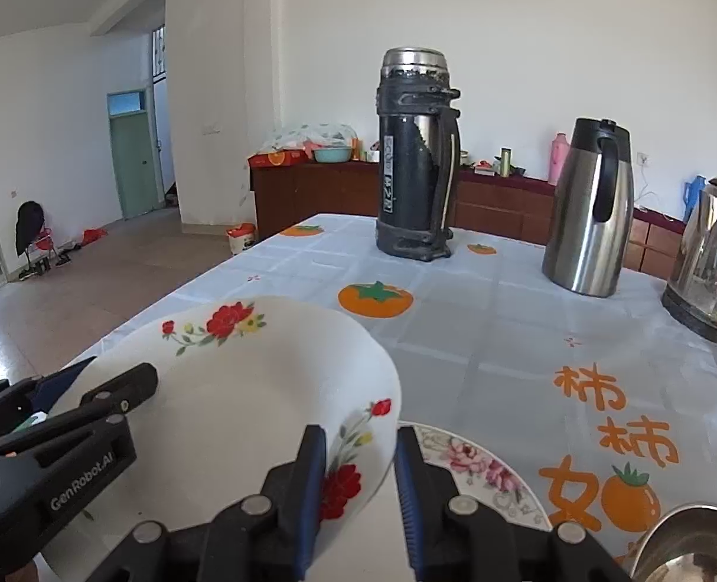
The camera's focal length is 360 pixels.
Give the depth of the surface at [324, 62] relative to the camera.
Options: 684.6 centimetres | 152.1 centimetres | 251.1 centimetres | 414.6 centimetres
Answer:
251.1 centimetres
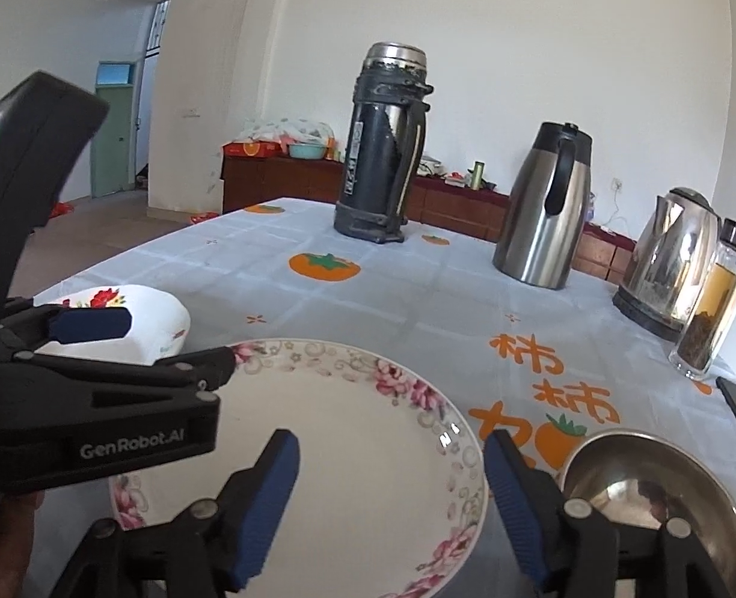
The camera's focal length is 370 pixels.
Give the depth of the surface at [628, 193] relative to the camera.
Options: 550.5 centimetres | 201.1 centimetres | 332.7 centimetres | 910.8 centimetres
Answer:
201.1 centimetres
